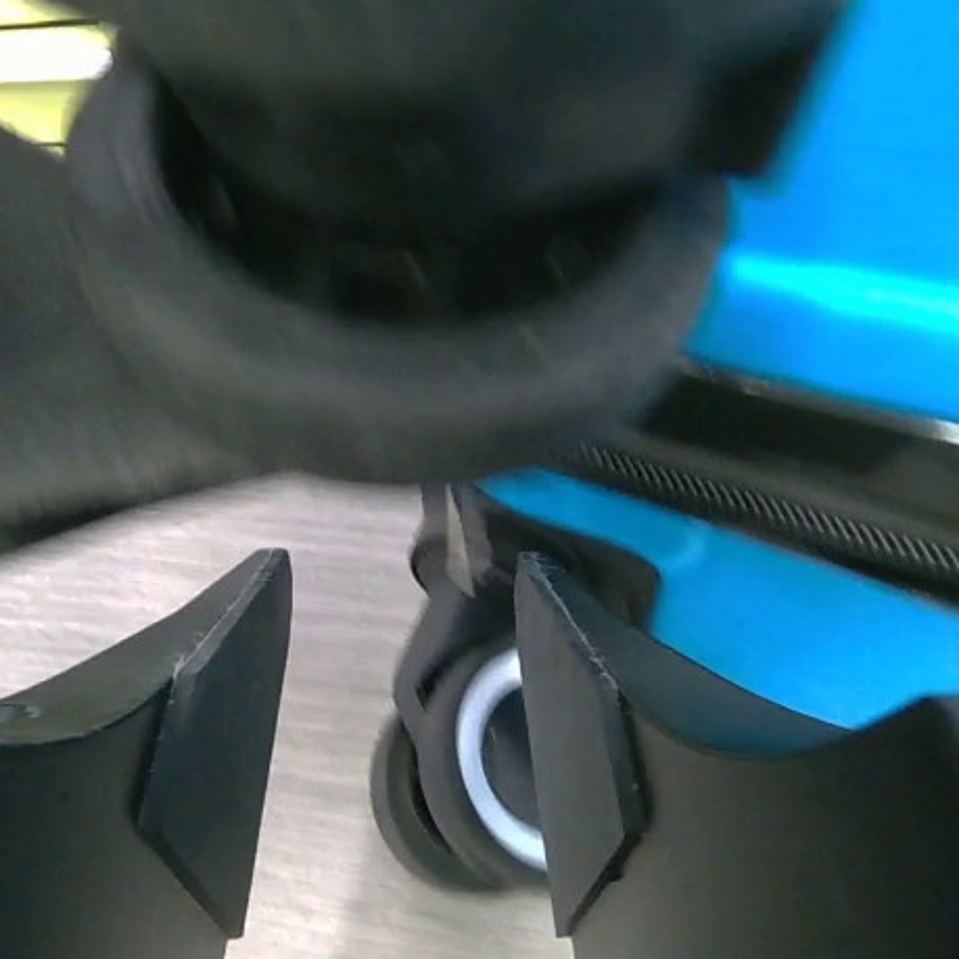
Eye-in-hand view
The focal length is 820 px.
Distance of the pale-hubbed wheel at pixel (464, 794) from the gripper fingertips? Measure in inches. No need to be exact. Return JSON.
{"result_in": 2}

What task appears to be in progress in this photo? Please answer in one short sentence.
The gripper appears to be approaching or inspecting the underside of a blue object fitted with black hardware.

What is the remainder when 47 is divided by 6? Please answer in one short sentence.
The remainder when 47 is divided by 6 is 5.

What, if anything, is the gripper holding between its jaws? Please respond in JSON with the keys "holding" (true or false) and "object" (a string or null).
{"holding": false, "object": null}

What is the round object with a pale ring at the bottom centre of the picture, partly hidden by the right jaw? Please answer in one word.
Wheel

